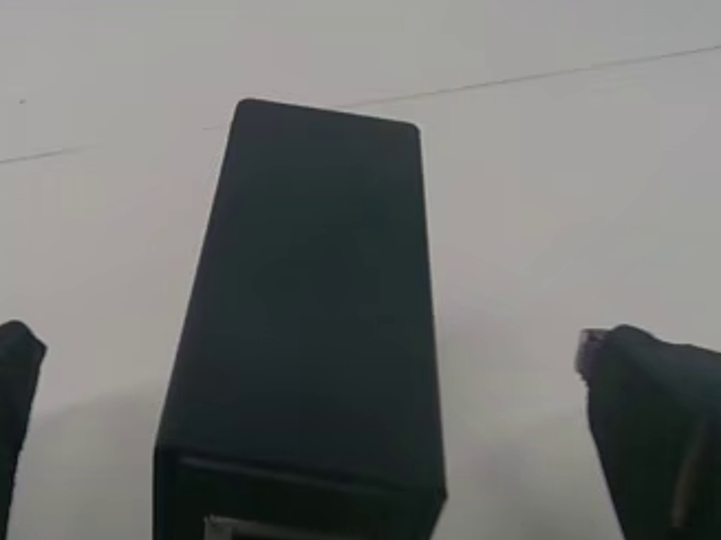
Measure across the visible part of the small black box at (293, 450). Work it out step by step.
True size ≈ 2.2 cm
Opposite edges: (159, 431), (445, 473)
Size in pixels = √((445 - 159)² + (473 - 431)²) = 289 px
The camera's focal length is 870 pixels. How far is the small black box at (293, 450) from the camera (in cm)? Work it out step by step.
Depth = focal length × true size / size in pixels = 870 × 2.2 / 289 = 6.6 cm
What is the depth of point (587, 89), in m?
0.21
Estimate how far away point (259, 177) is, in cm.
9.8
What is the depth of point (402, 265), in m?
0.09
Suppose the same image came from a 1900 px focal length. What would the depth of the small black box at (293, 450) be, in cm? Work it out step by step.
Depth = focal length × true size / size in pixels = 1900 × 2.2 / 289 = 14.5 cm
